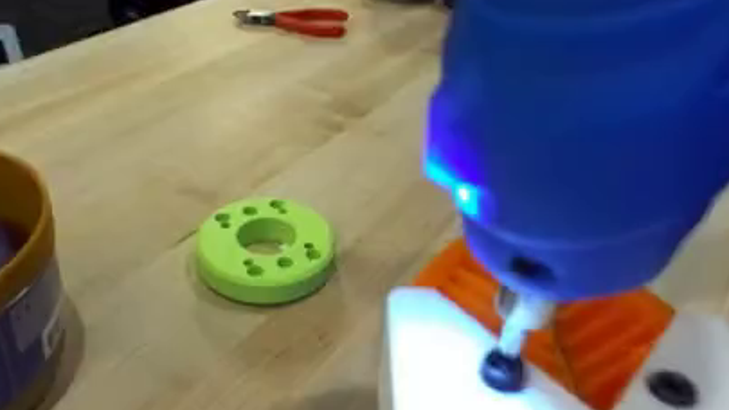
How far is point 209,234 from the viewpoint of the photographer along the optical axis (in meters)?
0.410

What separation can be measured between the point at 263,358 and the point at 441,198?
20.4cm

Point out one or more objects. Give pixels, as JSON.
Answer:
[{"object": "dark screw", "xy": [503, 369]}]

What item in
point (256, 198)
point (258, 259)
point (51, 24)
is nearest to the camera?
point (258, 259)

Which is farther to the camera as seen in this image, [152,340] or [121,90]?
[121,90]

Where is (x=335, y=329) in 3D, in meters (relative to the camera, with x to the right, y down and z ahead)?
(-0.017, 0.073, 0.381)

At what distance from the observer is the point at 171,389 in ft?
1.110

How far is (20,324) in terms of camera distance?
27.7 cm

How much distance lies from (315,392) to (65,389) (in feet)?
0.420

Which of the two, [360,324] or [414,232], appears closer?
[360,324]

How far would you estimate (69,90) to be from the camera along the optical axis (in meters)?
0.592

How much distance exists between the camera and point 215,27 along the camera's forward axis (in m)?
0.739

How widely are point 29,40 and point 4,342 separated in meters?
2.972

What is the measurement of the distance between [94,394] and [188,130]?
0.273m

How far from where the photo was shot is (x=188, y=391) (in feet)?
1.110

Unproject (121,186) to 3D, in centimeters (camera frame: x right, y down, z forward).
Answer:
(-17.8, -1.4, 48.0)

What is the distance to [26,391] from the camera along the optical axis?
29.7 cm

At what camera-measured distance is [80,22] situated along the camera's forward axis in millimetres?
3045
